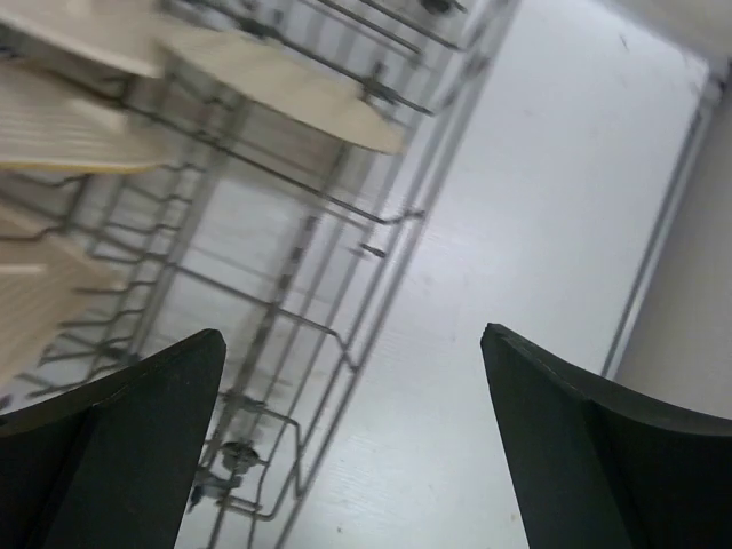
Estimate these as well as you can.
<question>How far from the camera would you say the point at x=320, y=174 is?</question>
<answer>43.3 centimeters</answer>
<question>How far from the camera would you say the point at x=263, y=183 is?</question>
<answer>42.6 centimeters</answer>
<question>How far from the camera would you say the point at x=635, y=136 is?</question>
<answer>49.0 centimeters</answer>
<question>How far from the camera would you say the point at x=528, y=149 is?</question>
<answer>46.9 centimeters</answer>
